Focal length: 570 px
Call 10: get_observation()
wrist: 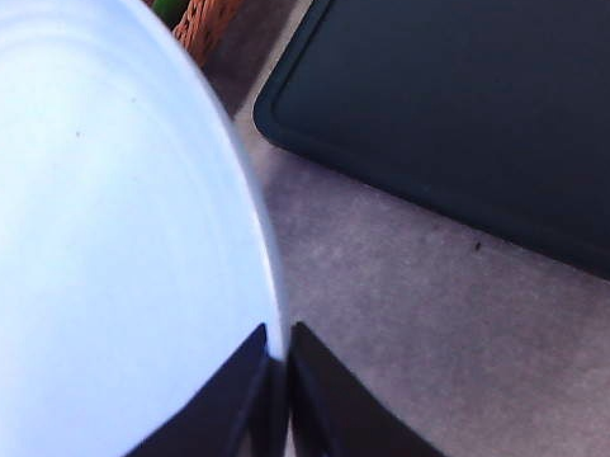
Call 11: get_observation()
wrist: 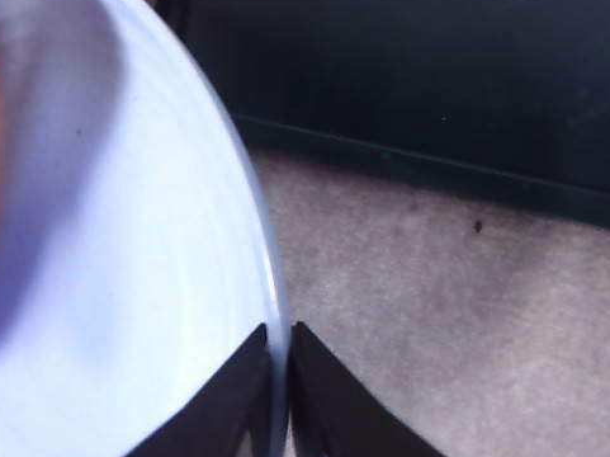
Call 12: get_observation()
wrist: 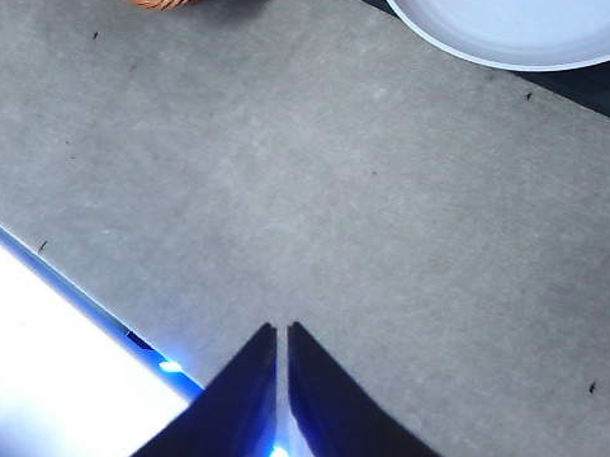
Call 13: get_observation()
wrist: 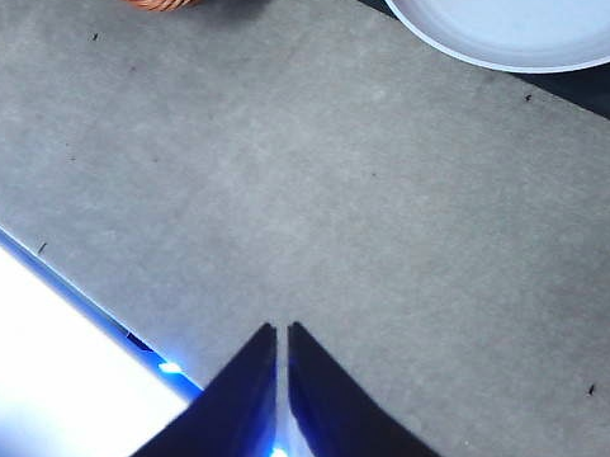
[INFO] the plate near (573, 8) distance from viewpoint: 33.8 cm
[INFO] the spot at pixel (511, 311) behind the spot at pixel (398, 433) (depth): 24.6 cm
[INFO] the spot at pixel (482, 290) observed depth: 33.1 cm
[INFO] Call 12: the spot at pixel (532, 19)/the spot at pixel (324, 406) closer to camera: the spot at pixel (324, 406)
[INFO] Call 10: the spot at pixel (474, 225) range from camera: 30.7 cm
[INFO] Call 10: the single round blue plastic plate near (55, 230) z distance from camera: 18.4 cm
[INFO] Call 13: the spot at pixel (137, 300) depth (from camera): 37.3 cm
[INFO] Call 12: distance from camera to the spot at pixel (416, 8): 35.3 cm
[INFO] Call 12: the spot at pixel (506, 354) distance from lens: 32.2 cm
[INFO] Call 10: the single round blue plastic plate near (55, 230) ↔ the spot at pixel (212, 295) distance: 6.5 cm
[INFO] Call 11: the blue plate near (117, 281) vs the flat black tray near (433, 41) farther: the flat black tray
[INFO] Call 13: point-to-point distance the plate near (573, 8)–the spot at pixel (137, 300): 32.2 cm
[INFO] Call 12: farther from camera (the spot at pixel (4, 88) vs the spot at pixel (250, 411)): the spot at pixel (4, 88)
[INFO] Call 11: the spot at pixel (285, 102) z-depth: 24.0 cm
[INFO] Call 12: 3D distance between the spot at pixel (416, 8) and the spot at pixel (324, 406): 32.0 cm
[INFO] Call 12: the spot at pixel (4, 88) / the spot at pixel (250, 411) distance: 42.8 cm
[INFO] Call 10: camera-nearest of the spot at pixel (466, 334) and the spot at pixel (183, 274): the spot at pixel (183, 274)
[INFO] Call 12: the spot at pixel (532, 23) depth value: 34.4 cm
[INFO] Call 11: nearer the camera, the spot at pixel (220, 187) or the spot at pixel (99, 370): the spot at pixel (220, 187)
